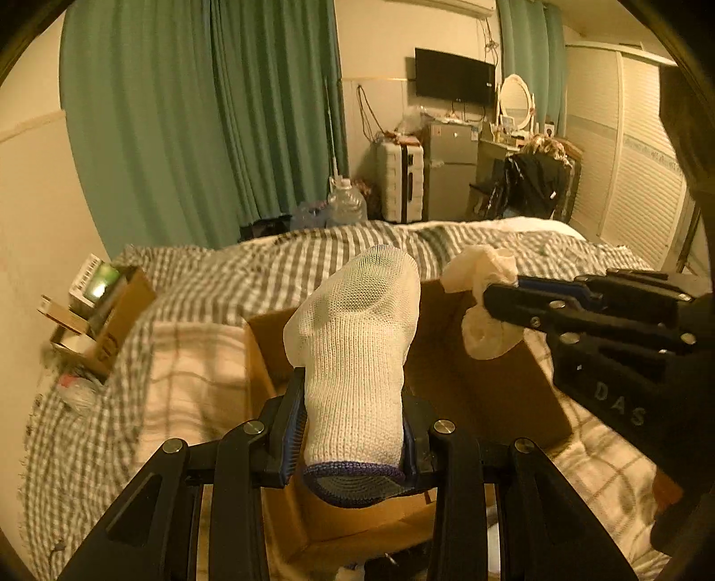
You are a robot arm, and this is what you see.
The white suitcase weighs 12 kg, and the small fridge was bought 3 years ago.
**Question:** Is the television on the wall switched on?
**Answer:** No, its screen is dark.

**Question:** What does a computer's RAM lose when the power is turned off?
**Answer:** The data stored in it.

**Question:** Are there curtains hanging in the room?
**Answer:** Yes, green curtains are hanging in the room.

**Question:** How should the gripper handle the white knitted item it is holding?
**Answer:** Keep a gentle but steady grip on it so the soft fabric doesn't slip or get snagged.

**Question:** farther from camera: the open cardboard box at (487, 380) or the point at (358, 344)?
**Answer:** the open cardboard box

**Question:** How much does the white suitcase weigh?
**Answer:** The white suitcase weighs 12 kg.

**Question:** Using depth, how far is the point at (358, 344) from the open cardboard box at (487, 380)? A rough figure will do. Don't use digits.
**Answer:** eight inches

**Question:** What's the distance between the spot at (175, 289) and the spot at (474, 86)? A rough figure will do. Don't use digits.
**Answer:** ninety-eight inches

